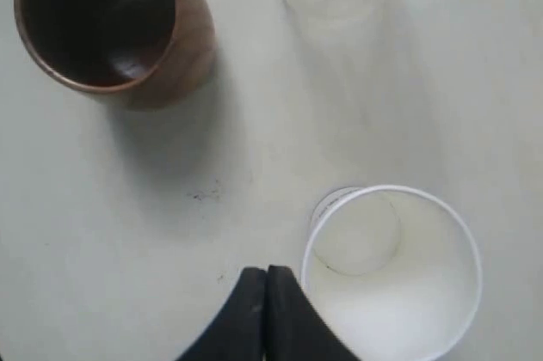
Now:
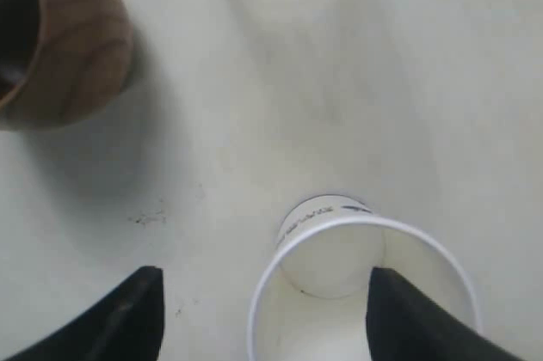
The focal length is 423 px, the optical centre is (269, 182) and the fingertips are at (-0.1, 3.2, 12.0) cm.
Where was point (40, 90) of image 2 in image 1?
[162, 75]
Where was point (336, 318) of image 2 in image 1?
[358, 288]
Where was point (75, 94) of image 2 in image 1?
[178, 84]
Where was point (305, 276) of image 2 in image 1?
[333, 252]
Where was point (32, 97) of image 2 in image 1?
[156, 80]
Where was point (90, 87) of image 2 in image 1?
[189, 78]
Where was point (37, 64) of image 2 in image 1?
[167, 55]
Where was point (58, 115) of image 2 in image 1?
[164, 97]
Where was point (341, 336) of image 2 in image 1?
[364, 303]
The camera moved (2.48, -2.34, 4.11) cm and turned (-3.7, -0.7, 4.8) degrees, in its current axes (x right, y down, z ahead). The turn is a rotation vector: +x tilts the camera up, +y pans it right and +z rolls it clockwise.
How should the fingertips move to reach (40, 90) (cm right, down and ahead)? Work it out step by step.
Same point in image 1: (162, 75)
Lens distortion: small
Without the rotation = (162, 75) rotated by (3.7, 0.7, -4.8) degrees = (156, 55)
Parallax in x = 156 - 40 = 116 px
Pixels from centre = 156 - 269 = -113 px
Depth = (focal length * move right - pixels from centre * move ahead) / parallax = (423 * 2.48 - (-113) * 4.11) / 116 = (1049.04 - (-464.43)) / 116 = 1513.47 / 116 = 13.0 cm
Right of the camera = (x - centre x) * depth / focal length = (40 - 269) * 13.0 / 423 = -7.0 cm
Down from the camera = (y - centre y) * depth / focal length = (90 - 182) * 13.0 / 423 = -2.8 cm
Offset = (right, down, depth) - fingertips = (-7.0, -2.8, 13.0) - (-0.1, 3.2, 12.0) = (-6.9, -6.0, 1.0) cm
Is that point where the fingertips would close? no
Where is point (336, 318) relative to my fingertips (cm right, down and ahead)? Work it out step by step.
Same point in image 1: (358, 288)
Lens distortion: small
Without the rotation = (358, 288) rotated by (3.7, 0.7, -4.8) degrees = (370, 252)
Parallax in y = 252 - 318 = -66 px
Pixels from centre = 252 - 182 = 70 px
Depth = (focal length * move down - pixels from centre * move ahead) / parallax = (423 * (-2.34) - 70 * 4.11) / (-66) = (-989.82 - 287.7) / (-66) = -1277.52 / (-66) = 19.4 cm
Right of the camera = (x - centre x) * depth / focal length = (336 - 269) * 19.4 / 423 = 3.1 cm
Down from the camera = (y - centre y) * depth / focal length = (318 - 182) * 19.4 / 423 = 6.2 cm
Offset = (right, down, depth) - fingertips = (3.1, 6.2, 19.4) - (-0.1, 3.2, 12.0) = (3.2, 3.0, 7.4) cm
Is that point where the fingertips would close? no
